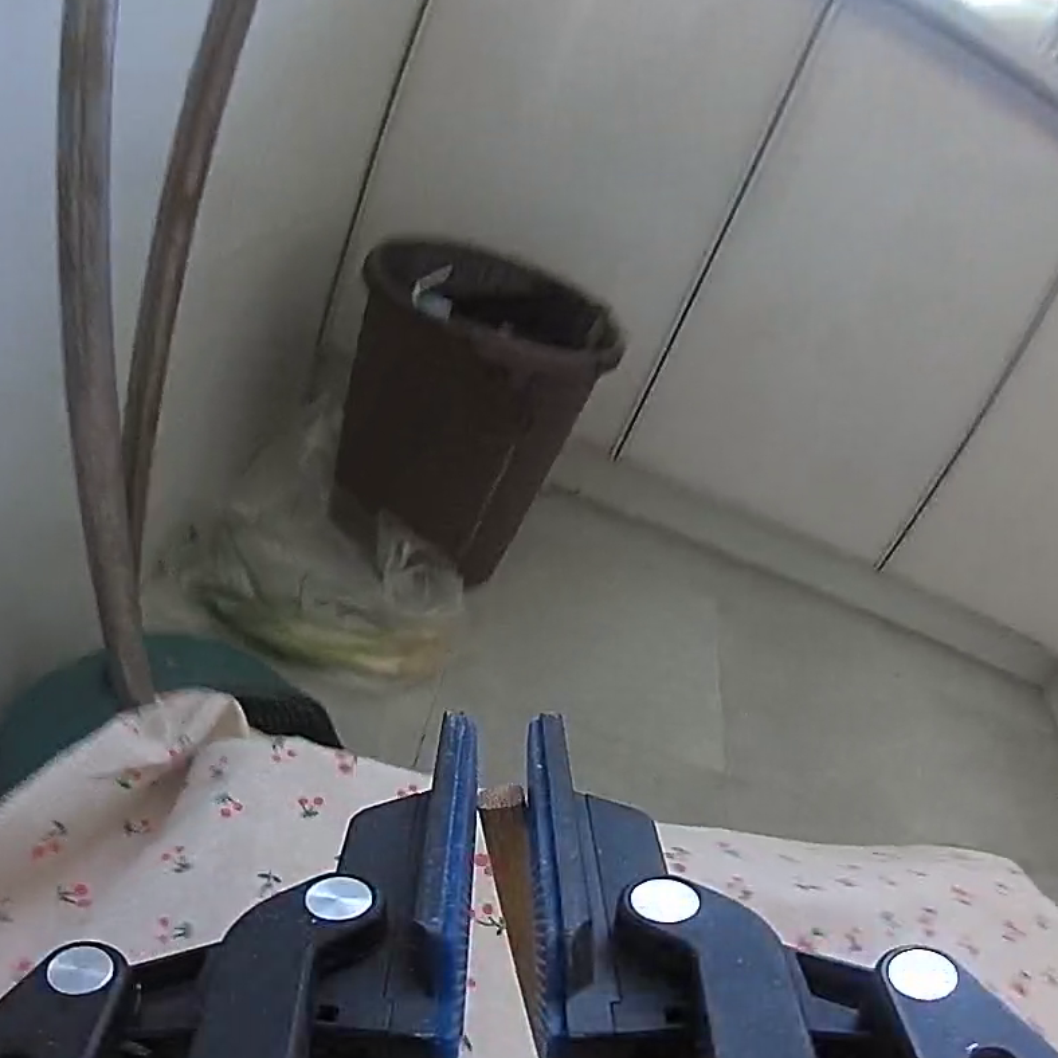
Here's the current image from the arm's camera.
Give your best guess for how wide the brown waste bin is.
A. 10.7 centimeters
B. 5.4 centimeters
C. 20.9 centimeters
C.
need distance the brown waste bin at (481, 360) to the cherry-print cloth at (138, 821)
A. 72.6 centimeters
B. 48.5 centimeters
B.
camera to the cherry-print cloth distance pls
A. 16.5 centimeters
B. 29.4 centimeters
B.
